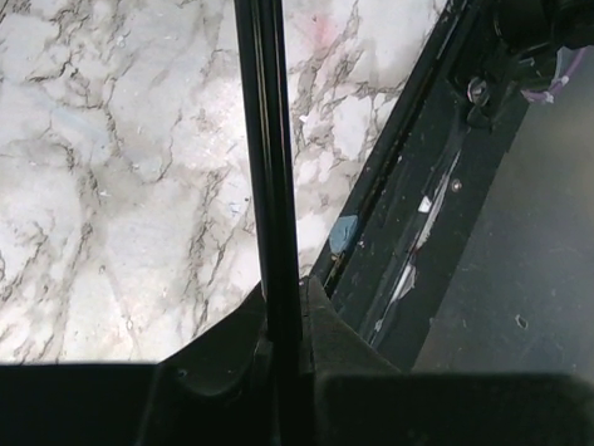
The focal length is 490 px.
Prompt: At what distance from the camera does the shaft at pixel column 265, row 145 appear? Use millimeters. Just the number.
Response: 87

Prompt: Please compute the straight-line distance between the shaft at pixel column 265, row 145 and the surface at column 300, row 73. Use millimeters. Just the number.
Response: 332

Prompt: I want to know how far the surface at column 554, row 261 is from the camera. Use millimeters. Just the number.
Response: 584

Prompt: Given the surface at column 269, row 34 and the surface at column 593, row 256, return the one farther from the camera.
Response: surface at column 593, row 256

